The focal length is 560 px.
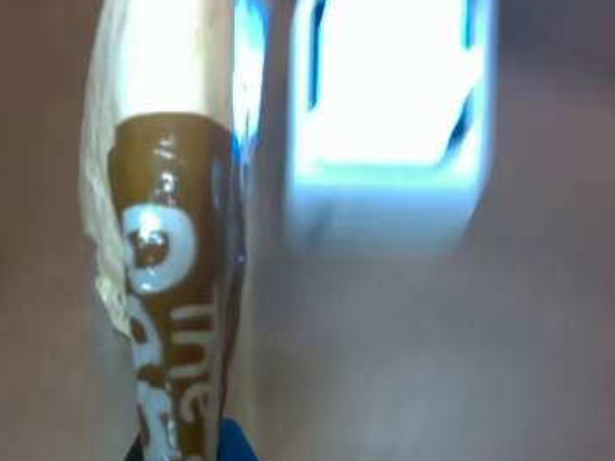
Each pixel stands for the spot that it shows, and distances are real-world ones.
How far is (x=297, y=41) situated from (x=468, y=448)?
0.210 m

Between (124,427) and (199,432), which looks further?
(124,427)

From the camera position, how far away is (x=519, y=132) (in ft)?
1.112

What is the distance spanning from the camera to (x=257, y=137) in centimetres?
33.7

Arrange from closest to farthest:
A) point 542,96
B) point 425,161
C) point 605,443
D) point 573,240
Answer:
1. point 425,161
2. point 605,443
3. point 573,240
4. point 542,96

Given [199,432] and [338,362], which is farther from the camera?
[338,362]

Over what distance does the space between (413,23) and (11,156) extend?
0.824 ft

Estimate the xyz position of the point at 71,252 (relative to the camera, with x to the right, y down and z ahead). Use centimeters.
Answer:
(-14.0, 1.3, 31.1)

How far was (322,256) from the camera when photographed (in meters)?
0.313

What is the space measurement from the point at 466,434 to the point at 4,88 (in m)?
0.350

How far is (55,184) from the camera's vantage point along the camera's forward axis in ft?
1.071

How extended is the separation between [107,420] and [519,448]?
0.205 m

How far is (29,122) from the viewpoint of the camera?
34.1cm

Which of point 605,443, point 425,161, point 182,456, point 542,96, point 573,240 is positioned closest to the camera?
point 182,456

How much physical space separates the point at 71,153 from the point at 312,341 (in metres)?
0.190

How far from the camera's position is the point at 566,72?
351 mm

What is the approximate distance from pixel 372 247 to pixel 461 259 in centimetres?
4.6

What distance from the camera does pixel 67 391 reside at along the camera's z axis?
0.932ft

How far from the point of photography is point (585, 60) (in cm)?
34.6

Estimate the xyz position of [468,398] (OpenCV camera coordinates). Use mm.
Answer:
(77, 83, 289)

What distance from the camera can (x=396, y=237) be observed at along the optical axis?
1.010 feet

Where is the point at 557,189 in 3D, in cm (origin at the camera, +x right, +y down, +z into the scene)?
(13.2, -2.2, 32.8)
